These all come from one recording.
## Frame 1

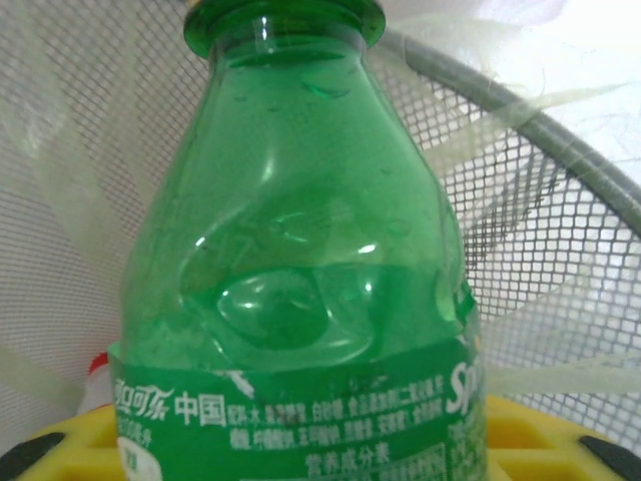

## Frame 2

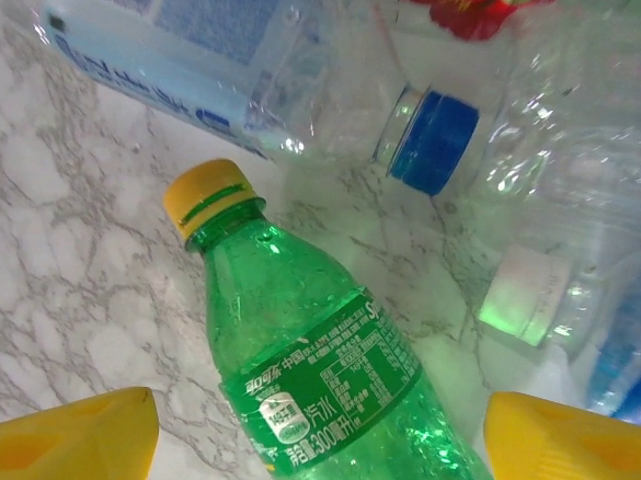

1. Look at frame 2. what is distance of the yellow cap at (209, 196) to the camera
13.9cm
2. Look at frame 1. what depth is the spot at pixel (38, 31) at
11.5cm
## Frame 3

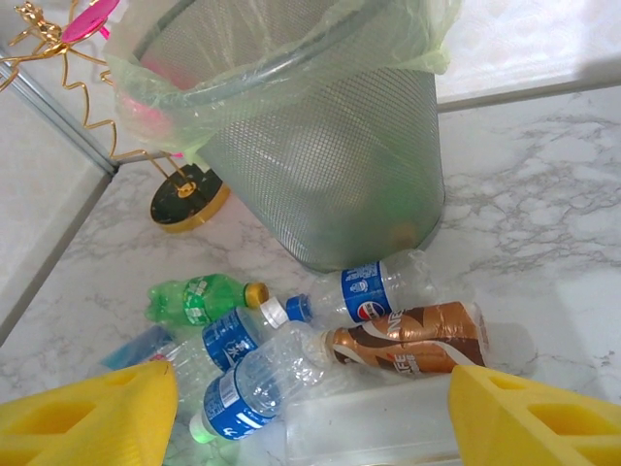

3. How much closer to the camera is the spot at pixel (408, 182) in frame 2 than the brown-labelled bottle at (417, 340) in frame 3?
17.5cm
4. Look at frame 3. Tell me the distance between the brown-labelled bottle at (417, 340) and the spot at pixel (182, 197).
47.5cm
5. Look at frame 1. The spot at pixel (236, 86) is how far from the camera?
7.6cm
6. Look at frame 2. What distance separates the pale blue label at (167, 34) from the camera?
13.0cm
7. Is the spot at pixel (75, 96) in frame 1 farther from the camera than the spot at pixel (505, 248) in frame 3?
no
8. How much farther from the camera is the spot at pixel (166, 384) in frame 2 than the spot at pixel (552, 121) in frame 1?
7.6cm
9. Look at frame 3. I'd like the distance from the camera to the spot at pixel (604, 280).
34.8cm
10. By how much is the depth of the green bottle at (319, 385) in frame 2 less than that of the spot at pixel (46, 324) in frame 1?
8.2cm
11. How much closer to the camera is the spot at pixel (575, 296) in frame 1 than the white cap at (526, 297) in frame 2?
2.6cm
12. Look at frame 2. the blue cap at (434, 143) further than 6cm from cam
yes
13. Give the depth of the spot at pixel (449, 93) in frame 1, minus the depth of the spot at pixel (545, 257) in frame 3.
-26.2cm
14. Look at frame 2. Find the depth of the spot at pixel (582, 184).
13.4cm
